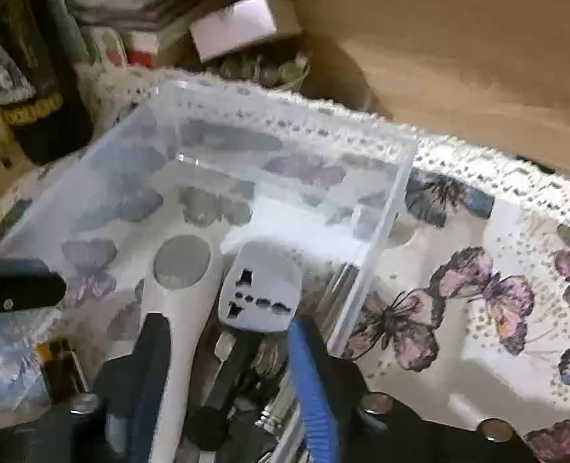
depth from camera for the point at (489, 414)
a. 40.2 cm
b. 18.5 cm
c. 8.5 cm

b

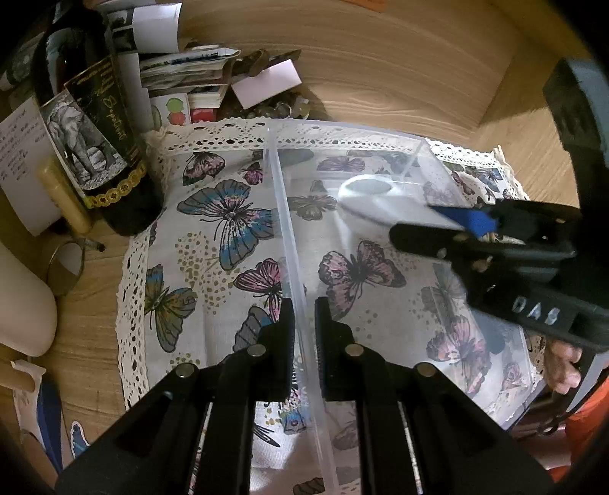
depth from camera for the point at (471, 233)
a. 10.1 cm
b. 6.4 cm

a

